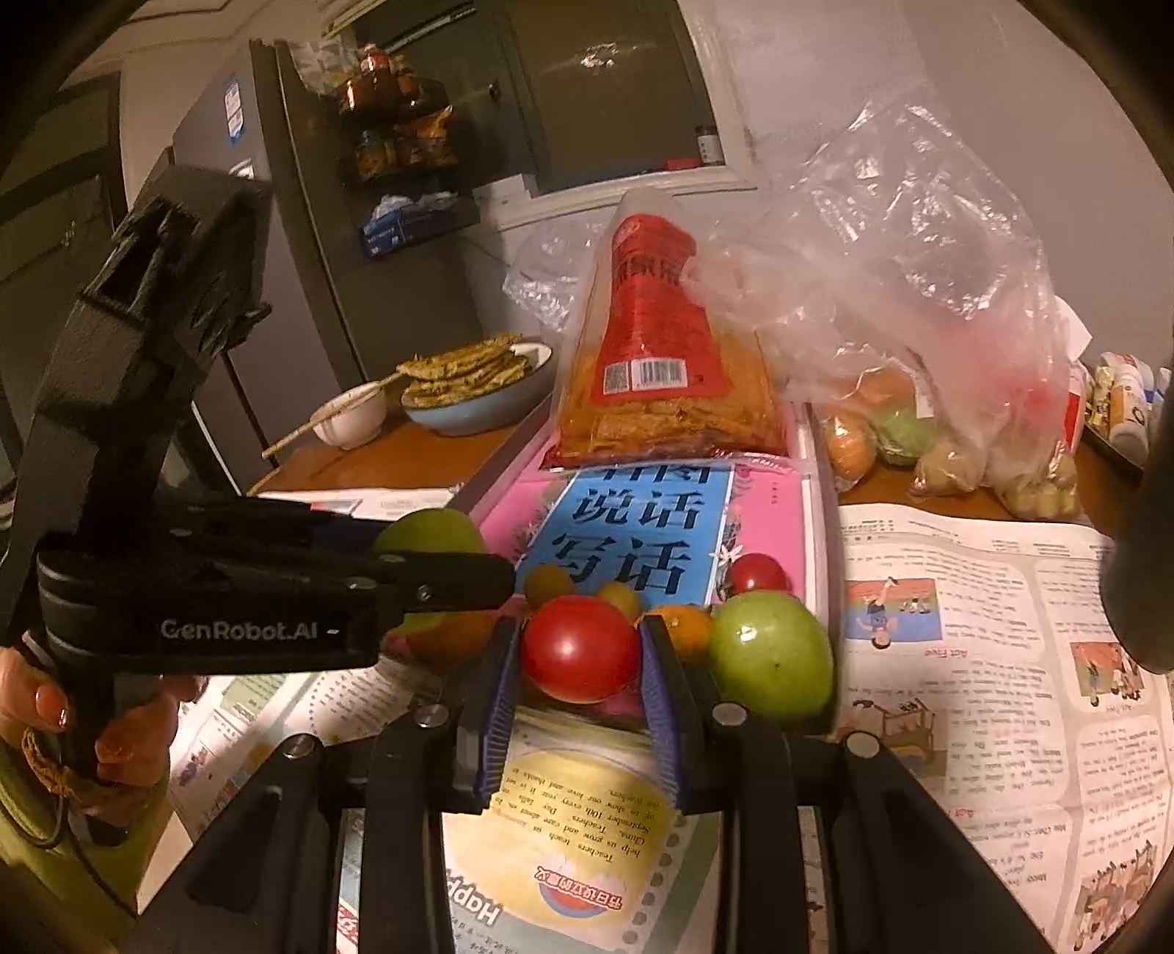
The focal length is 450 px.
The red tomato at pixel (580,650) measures 1.2 inches across.
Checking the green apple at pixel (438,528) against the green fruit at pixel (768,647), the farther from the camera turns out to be the green apple.
